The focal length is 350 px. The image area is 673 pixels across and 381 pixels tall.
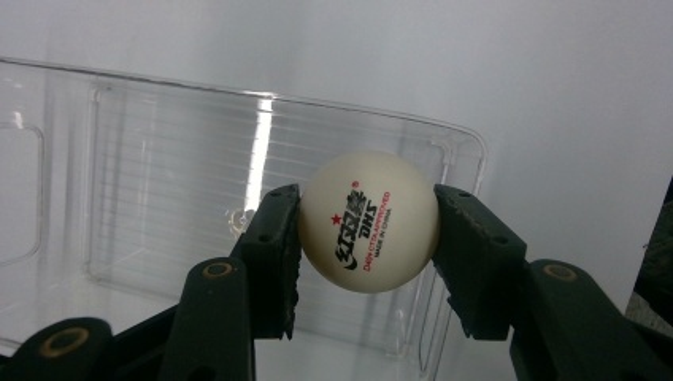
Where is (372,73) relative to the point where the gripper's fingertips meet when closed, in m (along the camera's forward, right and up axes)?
(0.105, 0.013, 0.082)

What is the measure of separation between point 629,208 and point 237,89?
0.260 metres

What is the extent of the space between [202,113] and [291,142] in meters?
0.067

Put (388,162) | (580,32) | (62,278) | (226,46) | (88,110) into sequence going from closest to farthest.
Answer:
(388,162)
(580,32)
(226,46)
(88,110)
(62,278)

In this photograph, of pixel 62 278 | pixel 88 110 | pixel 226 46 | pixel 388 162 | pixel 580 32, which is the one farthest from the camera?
pixel 62 278

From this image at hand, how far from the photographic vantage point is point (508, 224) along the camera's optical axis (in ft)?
0.723

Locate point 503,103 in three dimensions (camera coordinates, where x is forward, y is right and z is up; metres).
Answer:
(0.210, 0.102, 0.053)

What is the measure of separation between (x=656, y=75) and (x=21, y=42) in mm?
427

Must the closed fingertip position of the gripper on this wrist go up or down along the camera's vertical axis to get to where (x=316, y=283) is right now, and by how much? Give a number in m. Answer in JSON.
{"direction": "down", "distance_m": 0.059}

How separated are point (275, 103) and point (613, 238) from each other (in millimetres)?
231

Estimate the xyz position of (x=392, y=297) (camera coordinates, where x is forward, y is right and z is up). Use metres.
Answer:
(0.239, 0.039, -0.074)

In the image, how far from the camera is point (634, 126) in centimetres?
20.0

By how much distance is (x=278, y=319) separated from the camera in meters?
0.069

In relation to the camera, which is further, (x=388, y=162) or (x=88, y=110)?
(x=88, y=110)

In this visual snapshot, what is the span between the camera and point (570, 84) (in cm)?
20.2

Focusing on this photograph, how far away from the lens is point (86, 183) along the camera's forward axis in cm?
26.6

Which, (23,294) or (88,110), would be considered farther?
(23,294)

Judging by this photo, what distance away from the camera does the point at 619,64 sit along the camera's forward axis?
197 millimetres

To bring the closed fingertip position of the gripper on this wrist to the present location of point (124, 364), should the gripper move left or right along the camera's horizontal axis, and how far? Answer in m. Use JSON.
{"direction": "left", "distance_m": 0.043}

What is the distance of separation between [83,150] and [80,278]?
0.107m

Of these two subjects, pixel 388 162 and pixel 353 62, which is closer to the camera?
pixel 388 162

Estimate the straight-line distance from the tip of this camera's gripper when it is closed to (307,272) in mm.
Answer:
145

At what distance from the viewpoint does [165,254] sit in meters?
0.264

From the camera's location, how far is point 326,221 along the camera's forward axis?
0.264 feet

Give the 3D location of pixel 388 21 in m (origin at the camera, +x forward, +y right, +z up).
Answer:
(0.213, 0.032, 0.105)

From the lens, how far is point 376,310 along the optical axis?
0.243 metres
